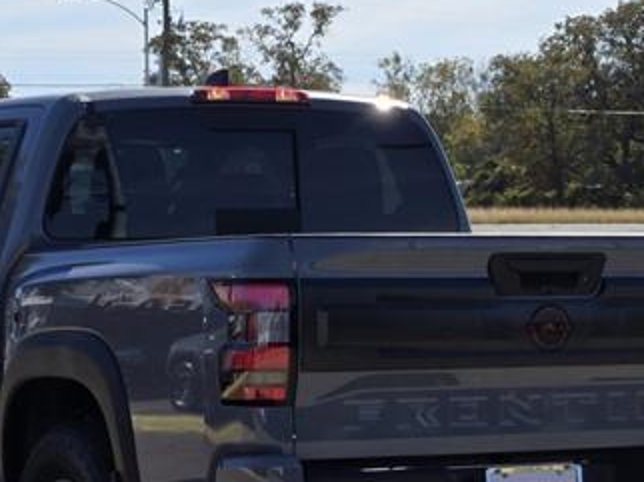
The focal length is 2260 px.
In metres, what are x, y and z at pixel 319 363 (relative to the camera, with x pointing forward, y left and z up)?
(6.48, 0.01, -0.35)

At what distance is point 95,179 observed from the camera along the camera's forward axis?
8.09 metres

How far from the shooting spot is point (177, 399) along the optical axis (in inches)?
263

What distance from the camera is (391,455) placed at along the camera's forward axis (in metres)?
6.61

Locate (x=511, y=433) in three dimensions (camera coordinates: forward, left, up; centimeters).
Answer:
(681, -57, -58)

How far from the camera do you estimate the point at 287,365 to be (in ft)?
21.2

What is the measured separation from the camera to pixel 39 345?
24.1 feet

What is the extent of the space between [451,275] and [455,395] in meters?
0.36

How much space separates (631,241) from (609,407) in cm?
53

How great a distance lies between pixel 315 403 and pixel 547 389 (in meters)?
0.79

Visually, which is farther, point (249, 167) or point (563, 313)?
point (249, 167)

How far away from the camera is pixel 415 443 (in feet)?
21.8

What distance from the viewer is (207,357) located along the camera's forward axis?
6578mm

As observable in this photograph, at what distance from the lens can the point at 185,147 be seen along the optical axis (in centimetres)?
830

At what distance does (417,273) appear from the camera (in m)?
6.63

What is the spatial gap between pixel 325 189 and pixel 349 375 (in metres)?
2.19

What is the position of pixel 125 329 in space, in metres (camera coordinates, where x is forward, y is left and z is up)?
(6.98, 0.61, -0.27)

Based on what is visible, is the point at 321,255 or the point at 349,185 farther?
the point at 349,185

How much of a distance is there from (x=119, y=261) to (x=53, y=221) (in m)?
0.87

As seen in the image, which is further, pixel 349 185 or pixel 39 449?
pixel 349 185

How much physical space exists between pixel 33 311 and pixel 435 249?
5.08 feet
